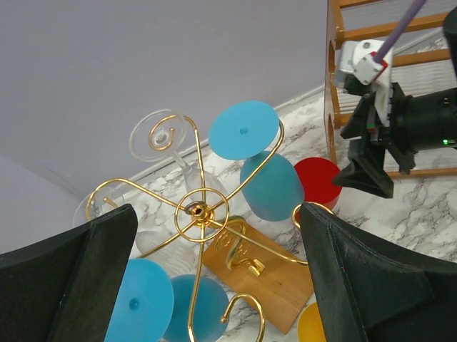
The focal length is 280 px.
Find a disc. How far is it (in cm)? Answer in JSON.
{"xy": [243, 131], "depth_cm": 28.9}
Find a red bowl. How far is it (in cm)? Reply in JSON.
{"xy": [316, 171], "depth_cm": 44.3}
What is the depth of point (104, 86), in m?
0.536
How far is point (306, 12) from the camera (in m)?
0.572
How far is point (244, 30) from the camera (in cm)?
55.3
